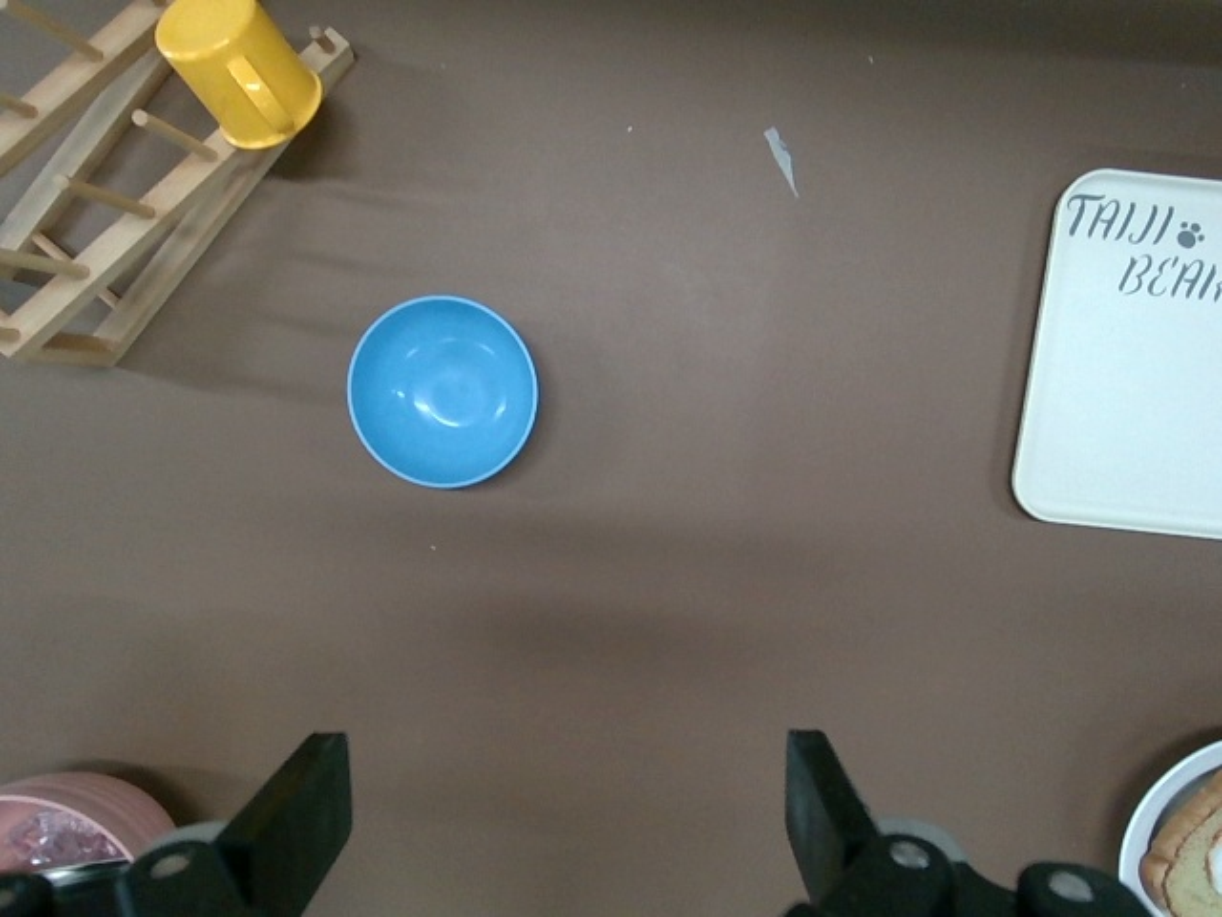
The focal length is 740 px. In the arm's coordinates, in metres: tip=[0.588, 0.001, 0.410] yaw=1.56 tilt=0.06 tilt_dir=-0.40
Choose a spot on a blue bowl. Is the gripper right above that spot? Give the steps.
Blue bowl: pixel (443, 383)
Where the gripper would land: (616, 471)
Gap right in the picture ~ -0.128 m
Gap up in the picture ~ 0.072 m
Picture right, in the arm's axes = (cos(yaw), sin(yaw)) = (cos(1.56), sin(1.56)) = (0.011, 1.000)
Picture up, in the arm's axes = (-sin(yaw), cos(yaw)) = (-1.000, 0.011)
Move = gap right * picture right + gap up * picture up = -0.128 * (0.011, 1.000) + 0.072 * (-1.000, 0.011) = (-0.073, -0.127) m
Target = tip + move = (0.588, 0.001) + (-0.073, -0.127) = (0.515, -0.126) m
Distance to move = sqrt((-0.073)**2 + (-0.127)**2) = 0.146 m
Lined up (within 0.02 m)? 0.146 >= 0.02, so no
